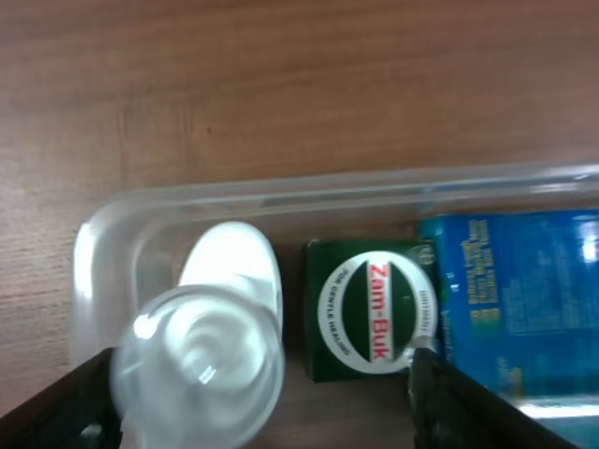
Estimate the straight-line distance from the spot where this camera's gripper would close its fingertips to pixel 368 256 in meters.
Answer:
0.100

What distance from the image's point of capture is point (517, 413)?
67 millimetres

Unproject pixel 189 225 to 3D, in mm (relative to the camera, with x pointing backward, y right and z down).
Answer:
(-210, -58, 0)

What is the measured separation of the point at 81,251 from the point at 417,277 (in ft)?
0.550

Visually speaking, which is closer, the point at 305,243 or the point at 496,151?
the point at 305,243

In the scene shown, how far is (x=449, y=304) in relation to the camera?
189 mm

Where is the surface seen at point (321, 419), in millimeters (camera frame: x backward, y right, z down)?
(-210, 11, 101)

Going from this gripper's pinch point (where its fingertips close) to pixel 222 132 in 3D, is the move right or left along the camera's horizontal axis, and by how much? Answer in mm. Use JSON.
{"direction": "left", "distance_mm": 34}

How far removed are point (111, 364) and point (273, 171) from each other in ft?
0.483

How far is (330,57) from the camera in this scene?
8.89 inches

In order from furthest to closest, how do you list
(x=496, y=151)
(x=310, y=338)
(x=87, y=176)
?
(x=496, y=151) → (x=87, y=176) → (x=310, y=338)

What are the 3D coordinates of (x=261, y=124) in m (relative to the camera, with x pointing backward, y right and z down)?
(-0.219, -0.021, -0.054)

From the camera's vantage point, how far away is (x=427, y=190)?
0.225m

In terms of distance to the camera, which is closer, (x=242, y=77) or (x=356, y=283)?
(x=356, y=283)

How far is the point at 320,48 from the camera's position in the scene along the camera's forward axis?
226 mm

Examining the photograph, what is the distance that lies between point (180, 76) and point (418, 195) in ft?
0.475

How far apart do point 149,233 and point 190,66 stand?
9.4 centimetres

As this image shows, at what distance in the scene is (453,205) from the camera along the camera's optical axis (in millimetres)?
226

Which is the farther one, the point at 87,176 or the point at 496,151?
the point at 496,151

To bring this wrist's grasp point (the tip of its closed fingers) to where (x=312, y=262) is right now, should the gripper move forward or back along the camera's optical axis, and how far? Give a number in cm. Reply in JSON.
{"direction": "forward", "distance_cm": 9.1}

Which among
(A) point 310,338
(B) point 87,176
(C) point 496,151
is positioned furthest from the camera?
(C) point 496,151

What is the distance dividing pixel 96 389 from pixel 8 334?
163mm

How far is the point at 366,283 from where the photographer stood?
0.185 m

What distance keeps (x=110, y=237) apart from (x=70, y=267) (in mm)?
26

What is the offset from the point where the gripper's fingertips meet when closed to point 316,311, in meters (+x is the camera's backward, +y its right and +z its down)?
(-0.089, 0.015, 0.005)

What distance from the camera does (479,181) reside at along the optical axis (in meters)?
0.229

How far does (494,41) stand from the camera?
0.237 metres
